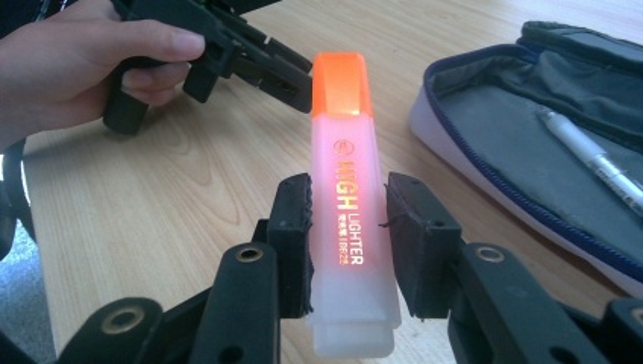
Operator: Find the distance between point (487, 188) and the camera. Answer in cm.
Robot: 17.7
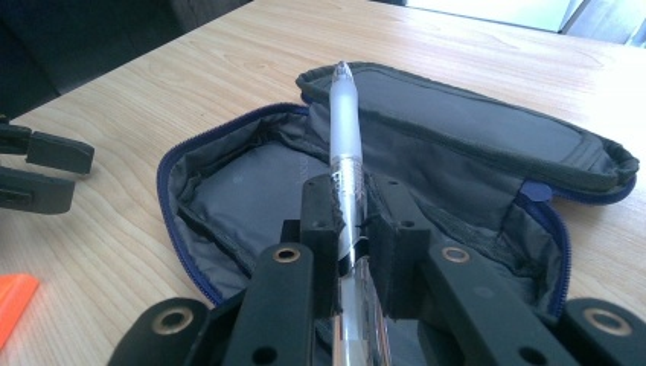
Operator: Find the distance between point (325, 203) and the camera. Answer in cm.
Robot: 8.6
